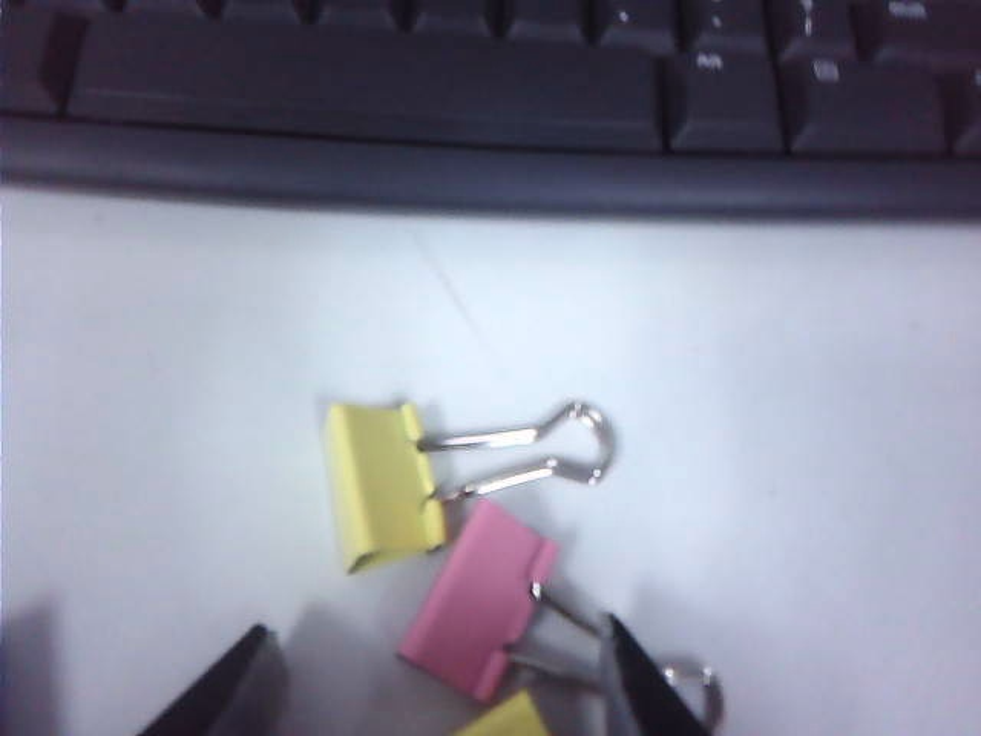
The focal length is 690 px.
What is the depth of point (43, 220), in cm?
11.7
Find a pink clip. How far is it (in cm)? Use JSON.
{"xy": [477, 598], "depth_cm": 8.9}
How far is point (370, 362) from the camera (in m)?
0.110
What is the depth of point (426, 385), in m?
0.109
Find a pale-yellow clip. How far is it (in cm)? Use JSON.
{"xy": [383, 482], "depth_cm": 9.5}
